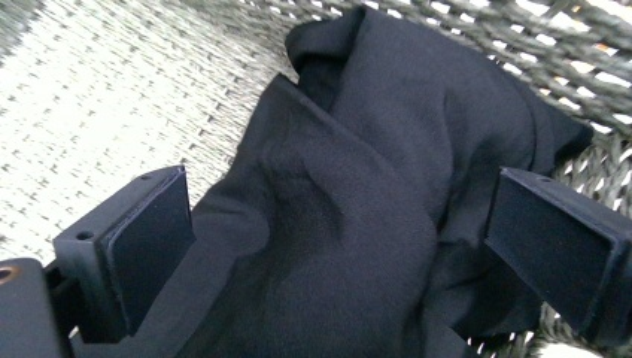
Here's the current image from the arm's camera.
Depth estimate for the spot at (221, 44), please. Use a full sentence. Looking through the camera, the spot at (221, 44) is about 22.0 centimetres away.
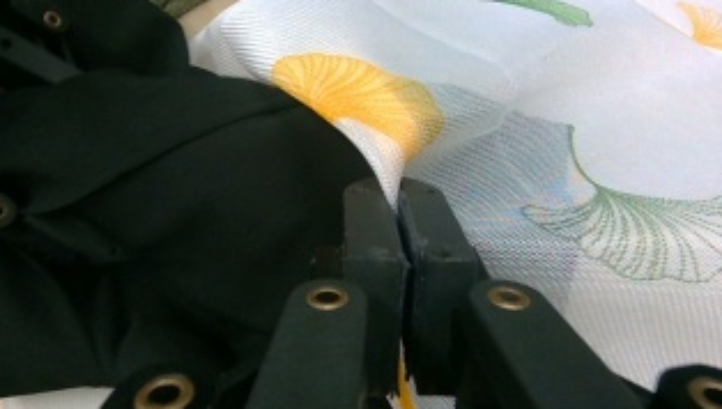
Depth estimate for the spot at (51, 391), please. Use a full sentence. Looking through the camera, the spot at (51, 391) is about 18.7 centimetres away.
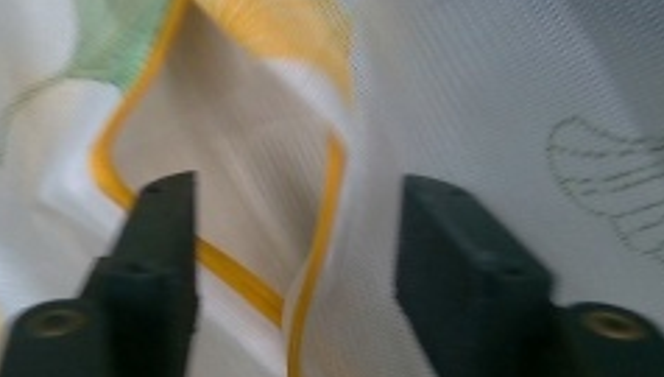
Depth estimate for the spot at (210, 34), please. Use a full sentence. Looking through the camera, the spot at (210, 34) is about 12.3 centimetres away.
